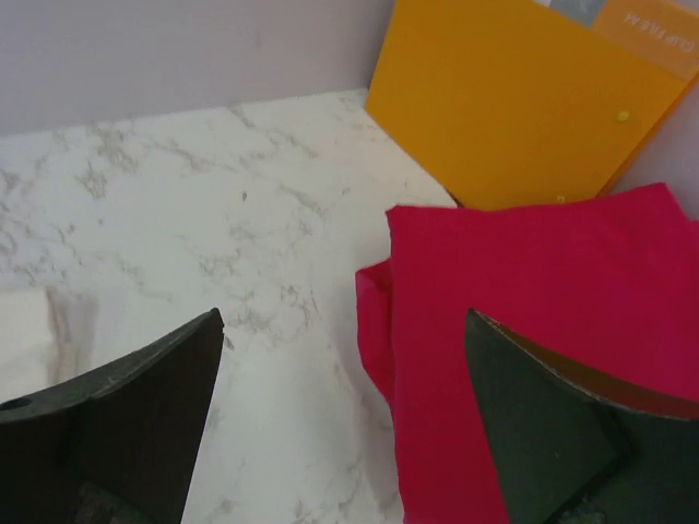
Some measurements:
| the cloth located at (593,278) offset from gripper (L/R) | 177 mm to the right |
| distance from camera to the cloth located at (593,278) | 300 mm |
